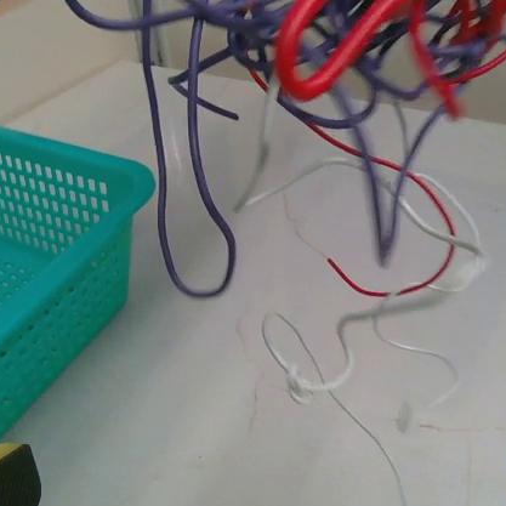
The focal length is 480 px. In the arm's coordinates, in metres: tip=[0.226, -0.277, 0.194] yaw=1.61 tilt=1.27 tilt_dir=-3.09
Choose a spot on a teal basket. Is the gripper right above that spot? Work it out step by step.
Teal basket: at (4, 225)
Where the gripper would land: below the picture
Error right in the picture ≈ -0.236 m
Error up in the picture ≈ 0.292 m
Picture right, in the arm's axes = (cos(yaw), sin(yaw)) = (cos(1.61), sin(1.61)) = (-0.039, 0.999)
Picture up, in the arm's axes = (-sin(yaw), cos(yaw)) = (-0.999, -0.039)
Move = error right × picture right + error up × picture up = -0.236 × (-0.039, 0.999) + 0.292 × (-0.999, -0.039) = (-0.283, -0.247) m
Target = tip + move = (0.226, -0.277) + (-0.283, -0.247) = (-0.057, -0.524) m
Length of the move = √((-0.283)² + (-0.247)²) = 0.376 m
Lined up (within 0.02 m)? 0.376 ≥ 0.02, so no
